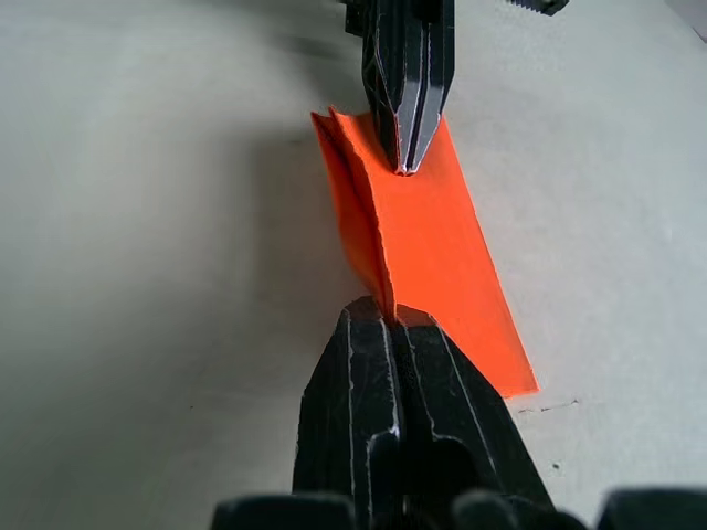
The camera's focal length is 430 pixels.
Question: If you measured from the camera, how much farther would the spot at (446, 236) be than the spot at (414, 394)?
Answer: Approx. 7.8 centimeters.

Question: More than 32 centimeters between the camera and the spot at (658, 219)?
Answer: No.

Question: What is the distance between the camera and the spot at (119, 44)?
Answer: Approx. 16.6 centimeters.

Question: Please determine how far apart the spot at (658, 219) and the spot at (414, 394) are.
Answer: Approx. 18.8 centimeters.

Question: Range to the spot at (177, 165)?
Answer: Approx. 14.3 centimeters.

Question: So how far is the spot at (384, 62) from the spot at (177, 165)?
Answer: Approx. 7.8 centimeters.

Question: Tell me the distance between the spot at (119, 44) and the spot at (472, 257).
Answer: Approx. 15.6 centimeters.

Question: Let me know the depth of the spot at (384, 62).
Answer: Approx. 14.5 centimeters.

